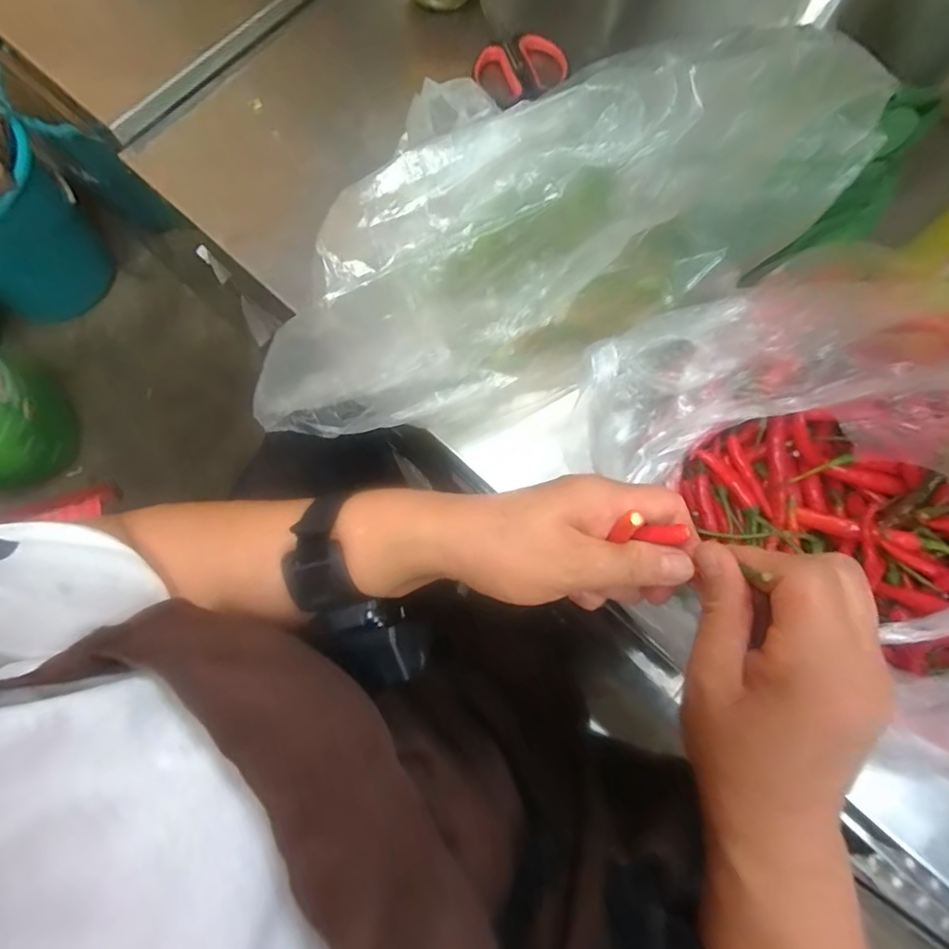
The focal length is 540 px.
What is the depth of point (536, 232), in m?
0.255
